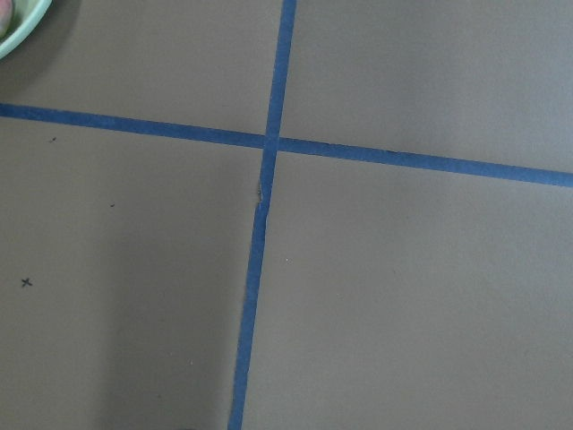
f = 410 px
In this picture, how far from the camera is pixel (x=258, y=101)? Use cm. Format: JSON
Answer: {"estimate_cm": 30.3}
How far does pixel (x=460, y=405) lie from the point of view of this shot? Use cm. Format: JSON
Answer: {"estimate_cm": 30.4}
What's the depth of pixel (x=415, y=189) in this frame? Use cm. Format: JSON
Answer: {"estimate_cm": 30.3}
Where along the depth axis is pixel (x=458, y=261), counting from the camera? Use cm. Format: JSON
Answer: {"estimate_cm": 30.3}
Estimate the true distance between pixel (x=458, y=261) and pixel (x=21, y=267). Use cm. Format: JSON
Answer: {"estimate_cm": 32.2}
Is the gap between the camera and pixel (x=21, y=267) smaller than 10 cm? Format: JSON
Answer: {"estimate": false}
